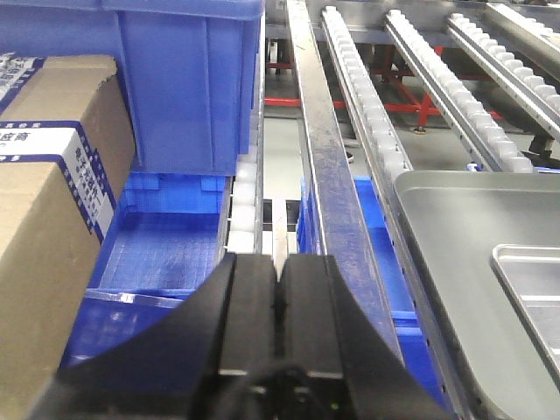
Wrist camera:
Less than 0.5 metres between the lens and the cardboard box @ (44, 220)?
yes
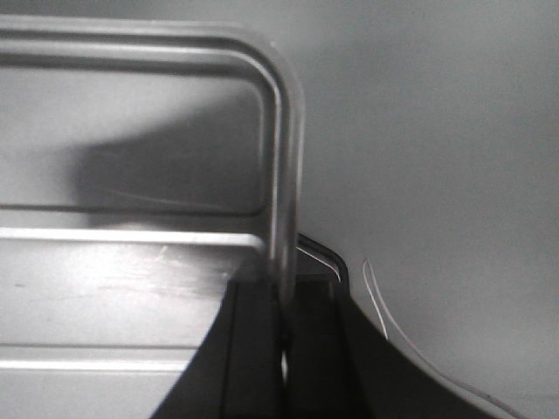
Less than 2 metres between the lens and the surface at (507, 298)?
yes
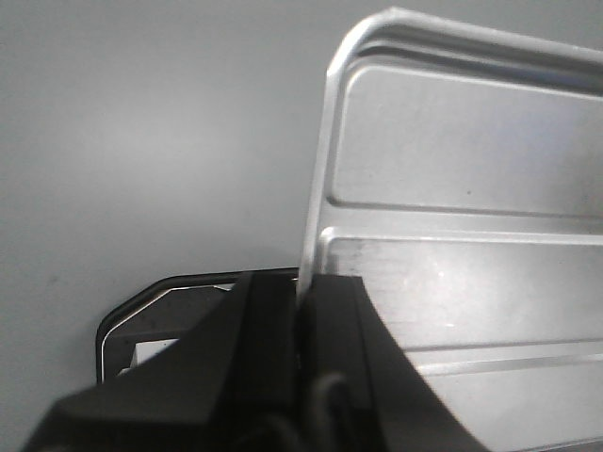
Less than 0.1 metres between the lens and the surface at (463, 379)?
no
